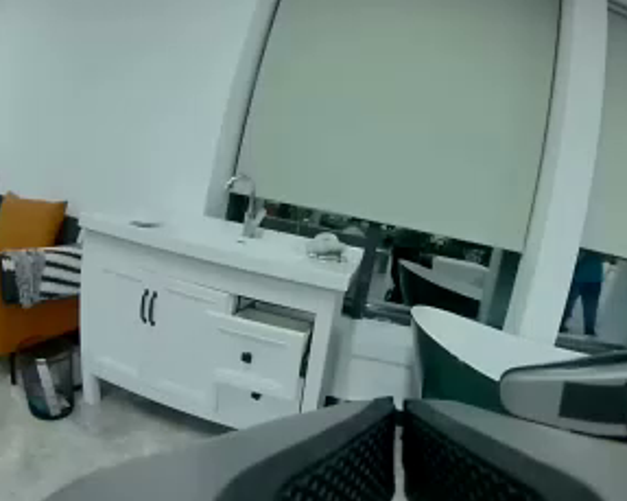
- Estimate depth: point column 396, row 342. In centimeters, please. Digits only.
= 149.6
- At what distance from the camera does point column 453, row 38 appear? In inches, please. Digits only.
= 56.6
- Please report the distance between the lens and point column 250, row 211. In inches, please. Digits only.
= 57.8
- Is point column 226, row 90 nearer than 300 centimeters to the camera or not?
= Yep.
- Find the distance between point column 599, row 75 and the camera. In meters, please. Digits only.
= 1.134
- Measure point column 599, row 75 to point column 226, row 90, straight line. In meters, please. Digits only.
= 1.890
